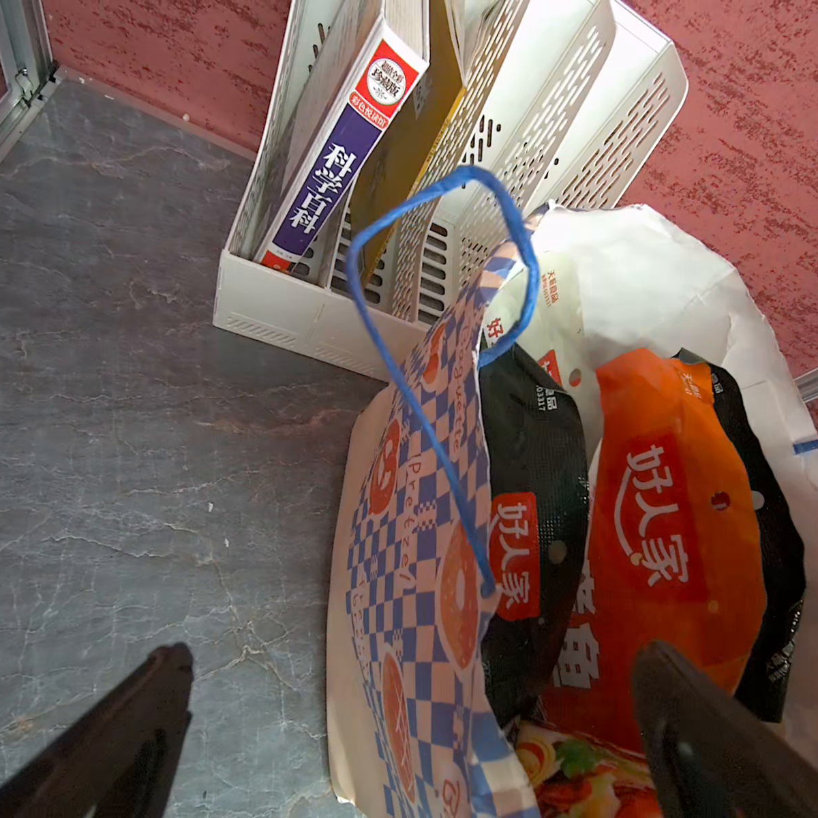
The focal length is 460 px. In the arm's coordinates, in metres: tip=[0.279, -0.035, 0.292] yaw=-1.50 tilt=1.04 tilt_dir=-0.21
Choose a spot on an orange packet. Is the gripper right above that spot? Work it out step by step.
Orange packet: at (677, 532)
Spot straight below the gripper: (240, 675)
Offset right in the image ≈ 0.161 m
Offset up in the image ≈ 0.056 m
Image right, in the arm's axes = (cos(yaw), sin(yaw)) = (cos(-1.50), sin(-1.50)) = (0.071, -0.997)
Image up, in the arm's axes = (-sin(yaw), cos(yaw)) = (0.997, 0.071)
Move = offset right × image right + offset up × image up = 0.161 × (0.071, -0.997) + 0.056 × (0.997, 0.071) = (0.067, -0.157) m
New position = tip + move = (0.279, -0.035) + (0.067, -0.157) = (0.346, -0.192) m
Length of the move = √(0.067² + (-0.157)²) = 0.171 m
Lined up (within 0.02 m)? 0.171 ≥ 0.02, so no
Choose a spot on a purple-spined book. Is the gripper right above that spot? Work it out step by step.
Purple-spined book: at (330, 177)
Spot straight below the gripper: (240, 675)
Offset right in the image ≈ -0.010 m, after correcting for the viewing angle (in raw pixels, the point is right of the landing spot)
Offset up in the image ≈ 0.289 m
Image right, in the arm's axes = (cos(yaw), sin(yaw)) = (cos(-1.50), sin(-1.50)) = (0.071, -0.997)
Image up, in the arm's axes = (-sin(yaw), cos(yaw)) = (0.997, 0.071)
Move = offset right × image right + offset up × image up = -0.010 × (0.071, -0.997) + 0.289 × (0.997, 0.071) = (0.287, 0.030) m
New position = tip + move = (0.279, -0.035) + (0.287, 0.030) = (0.566, -0.005) m
Length of the move = √(0.287² + 0.030²) = 0.289 m
Lined up (within 0.02 m)? 0.289 ≥ 0.02, so no
